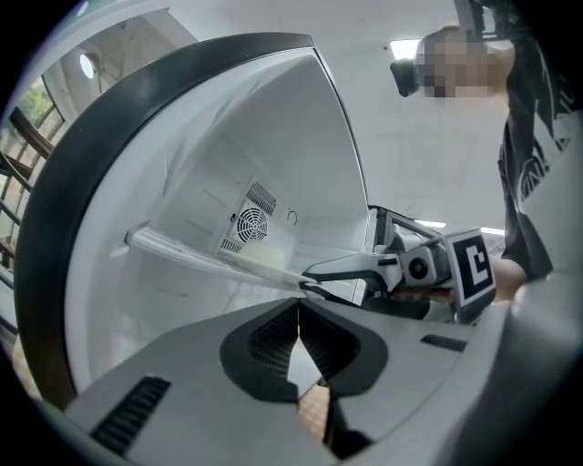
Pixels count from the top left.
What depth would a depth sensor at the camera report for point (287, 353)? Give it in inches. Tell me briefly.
Roughly 3.4 inches from the viewpoint.
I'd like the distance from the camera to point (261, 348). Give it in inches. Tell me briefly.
Looks like 2.5 inches.
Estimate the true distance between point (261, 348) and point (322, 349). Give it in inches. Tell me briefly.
The distance is about 1.7 inches.
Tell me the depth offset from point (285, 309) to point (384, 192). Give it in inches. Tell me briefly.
Point (384, 192) is farther by 119.0 inches.
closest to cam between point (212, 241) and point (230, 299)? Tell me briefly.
It's point (212, 241).
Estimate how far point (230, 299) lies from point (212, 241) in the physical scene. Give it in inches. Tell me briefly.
I'd say 5.4 inches.
